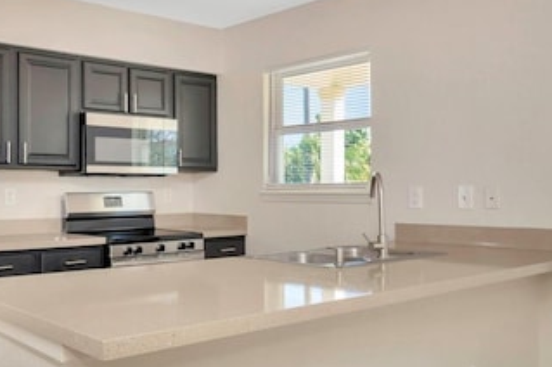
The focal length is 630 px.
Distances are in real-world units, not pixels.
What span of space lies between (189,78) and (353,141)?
136 cm

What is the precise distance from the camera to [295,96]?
4471 mm

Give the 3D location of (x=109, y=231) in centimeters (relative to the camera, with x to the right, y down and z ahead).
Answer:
(-117, 33, 428)

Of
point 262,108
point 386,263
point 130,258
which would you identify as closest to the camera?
point 386,263

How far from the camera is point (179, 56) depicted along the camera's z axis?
458 cm

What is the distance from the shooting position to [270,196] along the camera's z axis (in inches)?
174

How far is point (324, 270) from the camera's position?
228 centimetres

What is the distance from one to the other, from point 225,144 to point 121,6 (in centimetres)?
129

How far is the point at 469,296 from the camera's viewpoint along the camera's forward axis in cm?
277

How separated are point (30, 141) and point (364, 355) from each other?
2.49 metres

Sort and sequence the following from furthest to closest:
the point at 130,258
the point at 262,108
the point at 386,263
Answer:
1. the point at 262,108
2. the point at 130,258
3. the point at 386,263

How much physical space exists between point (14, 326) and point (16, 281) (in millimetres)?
370

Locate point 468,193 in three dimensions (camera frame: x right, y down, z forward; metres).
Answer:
(0.97, 0.05, 3.44)

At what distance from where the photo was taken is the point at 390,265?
2513 millimetres

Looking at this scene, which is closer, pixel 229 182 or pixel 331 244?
pixel 331 244

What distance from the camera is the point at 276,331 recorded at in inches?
74.4

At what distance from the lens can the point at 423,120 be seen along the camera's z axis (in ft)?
12.0

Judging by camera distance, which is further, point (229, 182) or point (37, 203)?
point (229, 182)

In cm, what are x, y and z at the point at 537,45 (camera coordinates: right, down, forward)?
(122, -65, 324)

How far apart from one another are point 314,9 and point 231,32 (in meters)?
0.83

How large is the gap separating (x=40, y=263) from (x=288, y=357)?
2008mm

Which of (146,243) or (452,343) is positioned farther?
(146,243)

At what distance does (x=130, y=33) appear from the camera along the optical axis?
428cm
